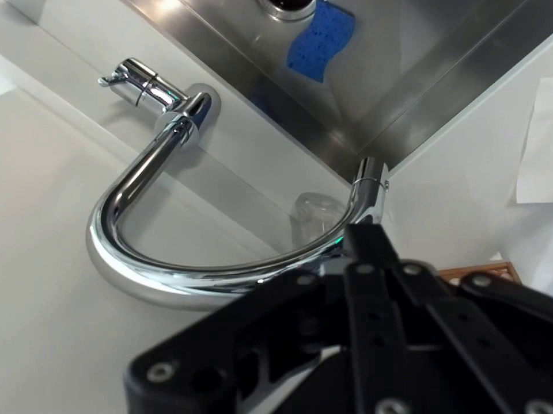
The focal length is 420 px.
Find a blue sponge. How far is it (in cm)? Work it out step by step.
Pixel: (321, 40)
Edges: (303, 31), (339, 52)
Size in pixels = sqrt((339 - 303)**2 + (52 - 31)**2) = 42 px
Real size ~ 6.6 cm
Distance = focal length * real size / size in pixels = 420 * 6.6 / 42 = 66.0 cm
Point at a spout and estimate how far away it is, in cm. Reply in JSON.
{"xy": [168, 282], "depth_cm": 25.6}
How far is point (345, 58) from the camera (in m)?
0.693
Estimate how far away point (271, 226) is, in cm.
63.1
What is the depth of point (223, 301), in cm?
24.9
